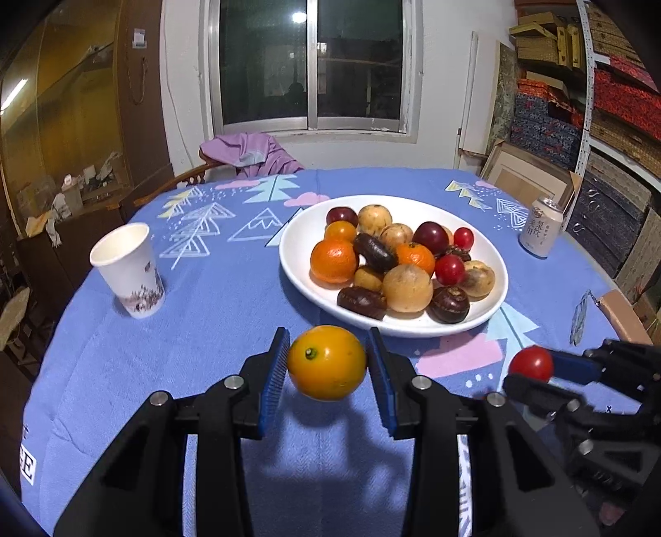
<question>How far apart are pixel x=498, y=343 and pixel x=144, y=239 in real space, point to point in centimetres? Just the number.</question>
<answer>35</answer>
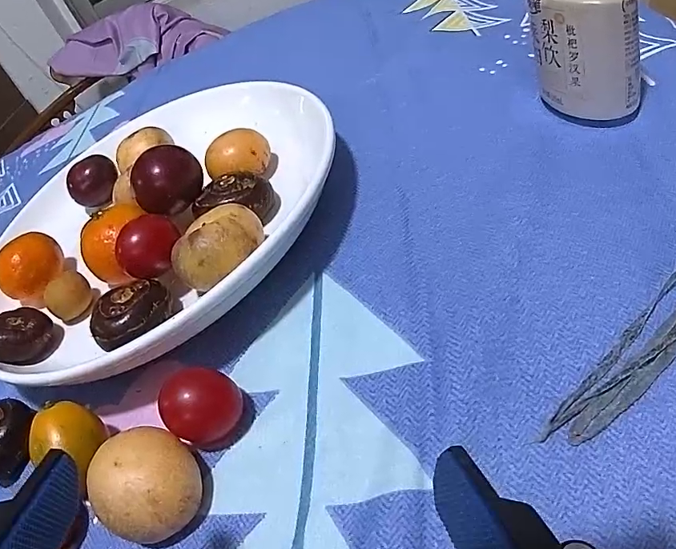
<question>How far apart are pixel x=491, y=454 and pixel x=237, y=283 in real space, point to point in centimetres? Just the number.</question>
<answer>11</answer>
